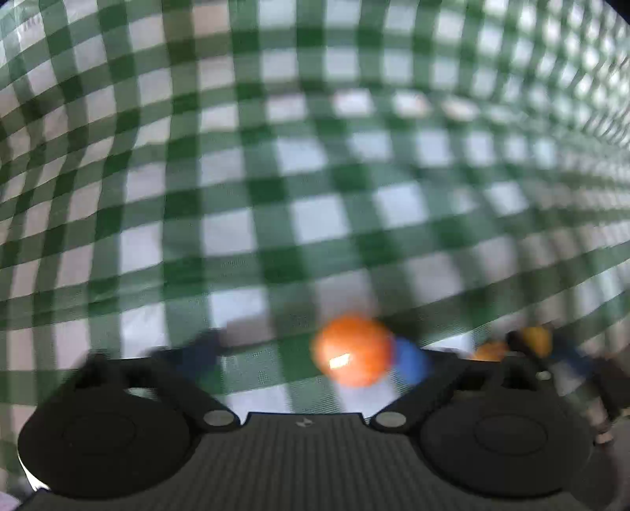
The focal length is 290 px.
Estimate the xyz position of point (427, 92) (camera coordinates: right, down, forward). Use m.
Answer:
(0.129, -0.182, 0.257)

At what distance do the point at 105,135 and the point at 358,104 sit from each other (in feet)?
0.79

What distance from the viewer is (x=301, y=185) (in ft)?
0.65

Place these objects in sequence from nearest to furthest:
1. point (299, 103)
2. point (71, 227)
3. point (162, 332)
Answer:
point (162, 332)
point (71, 227)
point (299, 103)

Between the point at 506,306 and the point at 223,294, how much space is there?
0.19 meters

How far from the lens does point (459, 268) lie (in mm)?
178

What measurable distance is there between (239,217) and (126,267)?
0.08 m

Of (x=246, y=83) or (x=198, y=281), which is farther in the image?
(x=246, y=83)

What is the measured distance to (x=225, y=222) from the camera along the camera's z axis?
0.596ft

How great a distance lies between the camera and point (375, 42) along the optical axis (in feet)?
0.73

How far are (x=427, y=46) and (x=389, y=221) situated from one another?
214 mm

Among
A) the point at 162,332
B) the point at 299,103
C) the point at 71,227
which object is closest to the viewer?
the point at 162,332

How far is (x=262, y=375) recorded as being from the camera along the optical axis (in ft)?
0.48

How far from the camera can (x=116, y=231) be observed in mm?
173

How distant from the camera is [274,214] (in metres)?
0.19

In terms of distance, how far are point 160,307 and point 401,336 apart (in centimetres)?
14.1

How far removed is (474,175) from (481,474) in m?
0.25

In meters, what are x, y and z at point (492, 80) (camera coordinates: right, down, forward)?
(0.228, -0.223, 0.254)

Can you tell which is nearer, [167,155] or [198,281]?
[198,281]

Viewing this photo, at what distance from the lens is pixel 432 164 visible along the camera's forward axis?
220 millimetres

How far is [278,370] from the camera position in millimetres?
149

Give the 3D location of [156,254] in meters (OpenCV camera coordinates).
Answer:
(-0.095, -0.005, 0.168)

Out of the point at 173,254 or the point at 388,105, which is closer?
the point at 173,254
